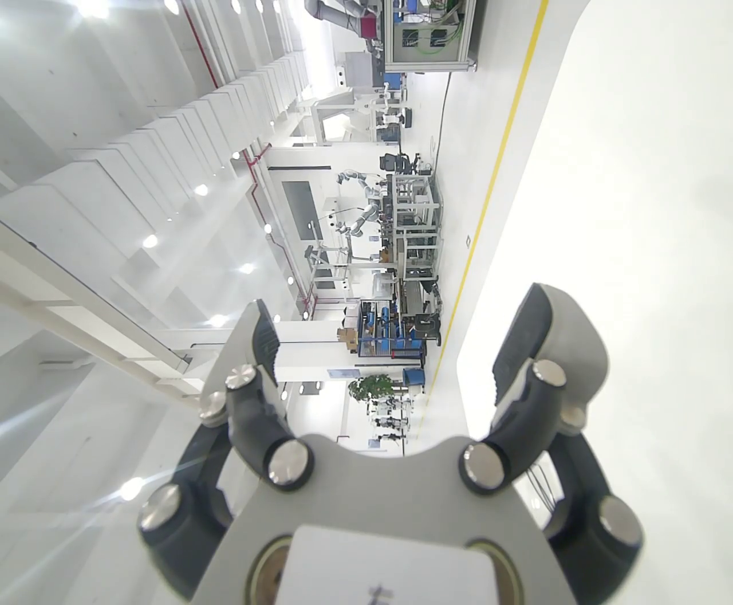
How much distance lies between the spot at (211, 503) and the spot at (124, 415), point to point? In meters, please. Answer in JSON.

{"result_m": 5.55}

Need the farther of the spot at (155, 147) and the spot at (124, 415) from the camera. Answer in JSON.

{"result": "spot at (124, 415)"}

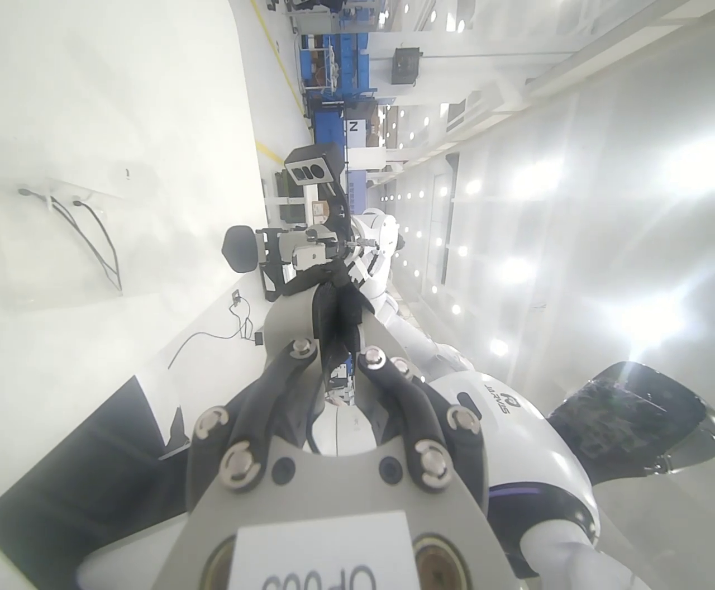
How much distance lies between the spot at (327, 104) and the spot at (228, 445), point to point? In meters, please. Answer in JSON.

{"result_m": 6.75}

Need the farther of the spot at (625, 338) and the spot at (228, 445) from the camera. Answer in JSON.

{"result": "spot at (625, 338)"}

